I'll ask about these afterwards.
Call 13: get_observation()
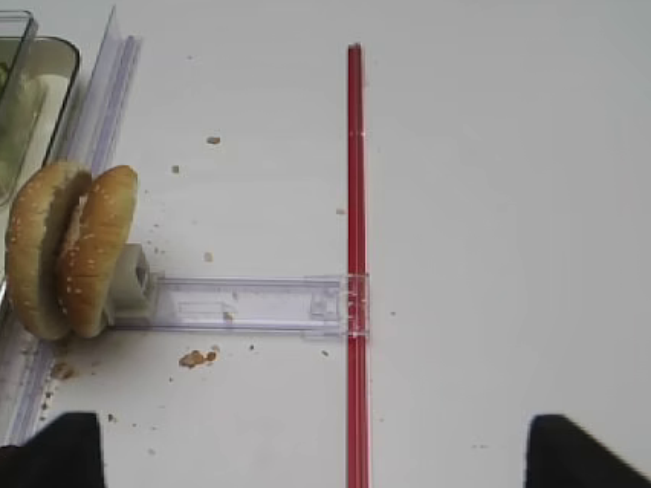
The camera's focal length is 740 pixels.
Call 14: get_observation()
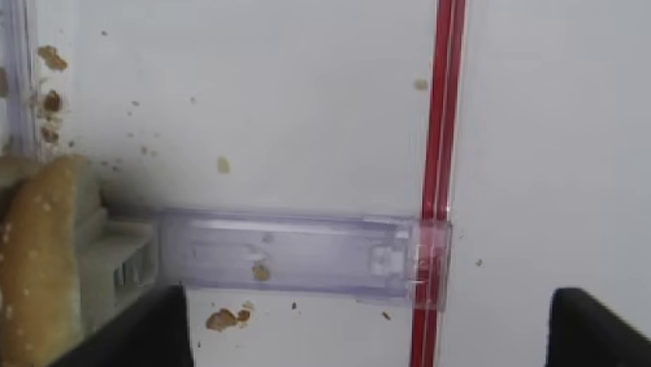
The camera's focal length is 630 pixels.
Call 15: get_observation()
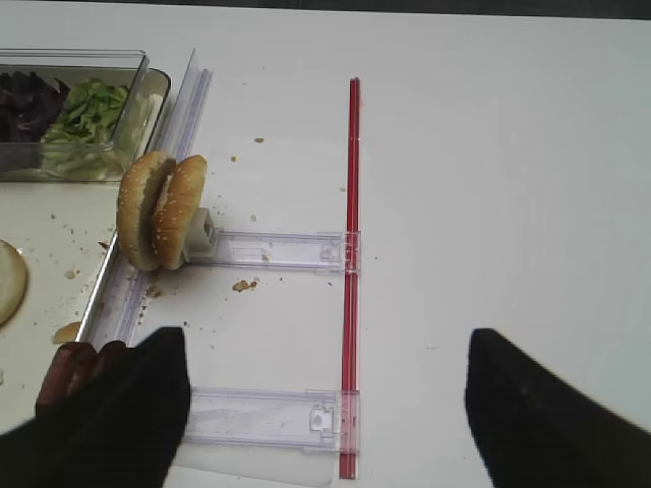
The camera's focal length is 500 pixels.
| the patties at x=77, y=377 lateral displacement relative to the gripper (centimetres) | left: 14.1 |
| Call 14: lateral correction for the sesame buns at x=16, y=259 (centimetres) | left: 10.0 |
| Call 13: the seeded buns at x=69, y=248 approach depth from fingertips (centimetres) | 22.3 |
